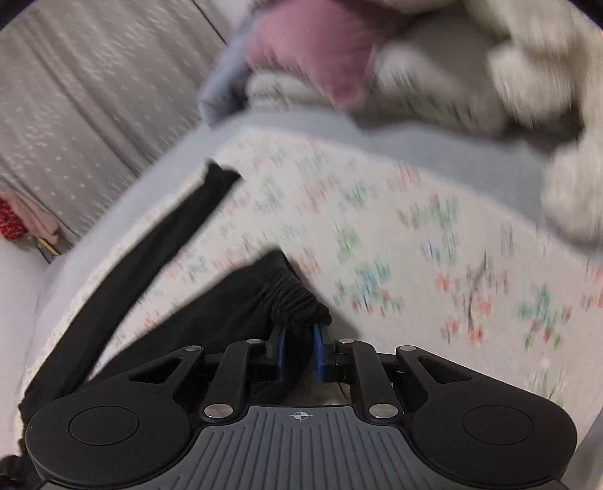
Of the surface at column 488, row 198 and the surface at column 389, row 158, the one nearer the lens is the surface at column 488, row 198.
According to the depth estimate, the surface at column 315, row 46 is eleven inches from the camera.
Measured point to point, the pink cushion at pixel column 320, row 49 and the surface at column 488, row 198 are eleven inches apart.
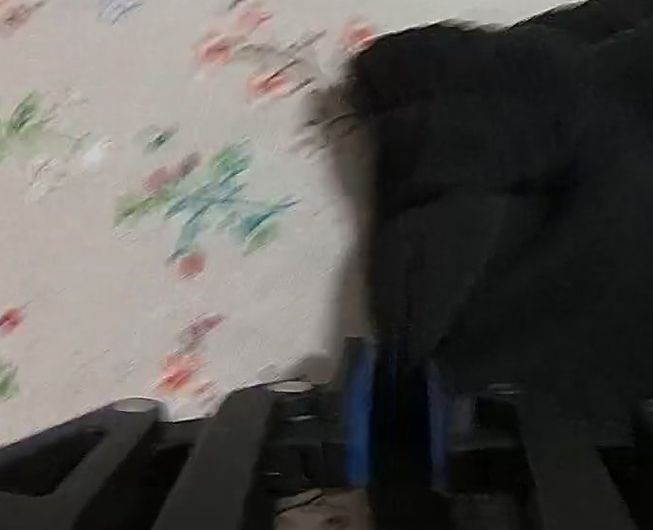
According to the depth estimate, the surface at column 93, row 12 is seven inches from the camera.
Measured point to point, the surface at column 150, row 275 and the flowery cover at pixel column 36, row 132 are two inches apart.
